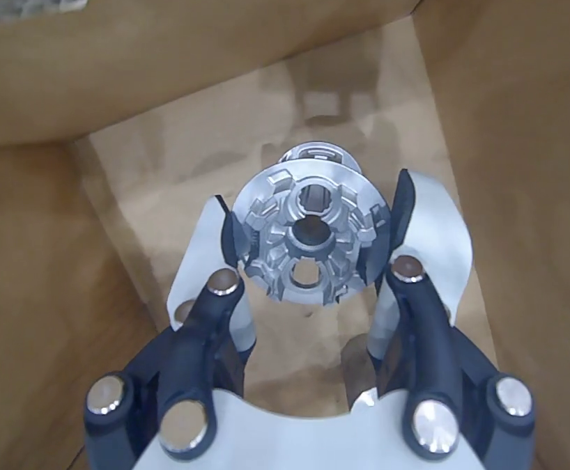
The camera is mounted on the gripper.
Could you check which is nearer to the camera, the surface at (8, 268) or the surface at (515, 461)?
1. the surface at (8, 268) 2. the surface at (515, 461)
2

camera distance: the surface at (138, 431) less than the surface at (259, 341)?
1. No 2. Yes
2

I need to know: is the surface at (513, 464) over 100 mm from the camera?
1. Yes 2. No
2

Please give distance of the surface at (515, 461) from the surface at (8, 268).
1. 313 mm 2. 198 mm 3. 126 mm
2

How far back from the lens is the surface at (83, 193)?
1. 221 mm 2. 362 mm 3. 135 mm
1

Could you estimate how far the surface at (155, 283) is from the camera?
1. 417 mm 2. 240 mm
2

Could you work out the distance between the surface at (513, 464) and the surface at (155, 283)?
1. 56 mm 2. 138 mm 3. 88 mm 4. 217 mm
4

